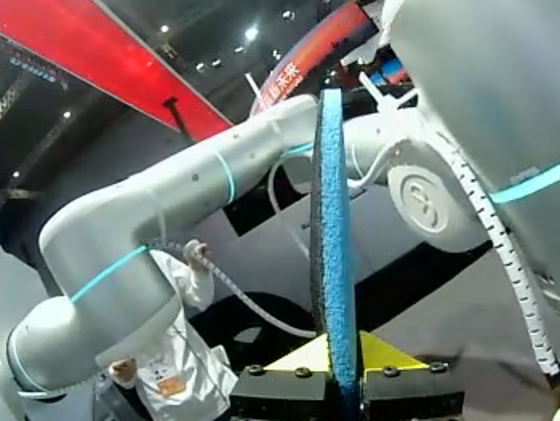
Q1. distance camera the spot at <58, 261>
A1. roughly 31.6 centimetres

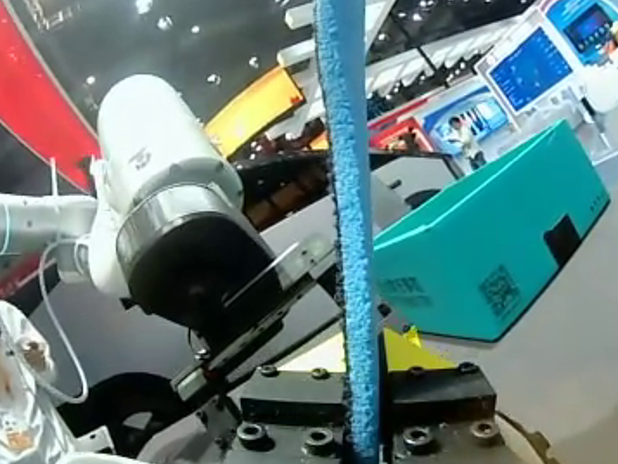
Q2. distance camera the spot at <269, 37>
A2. roughly 617.6 centimetres

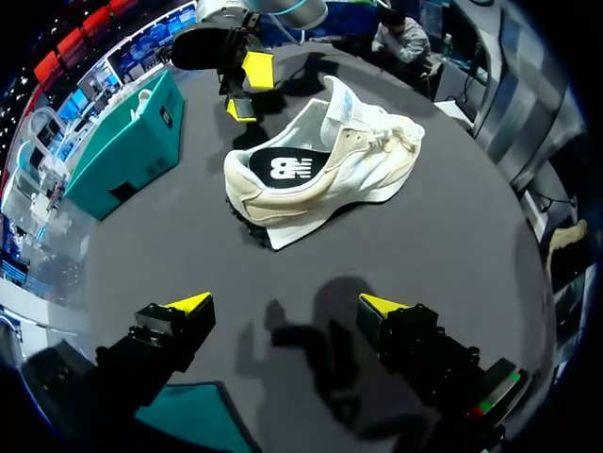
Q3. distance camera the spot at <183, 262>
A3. roughly 25.4 centimetres

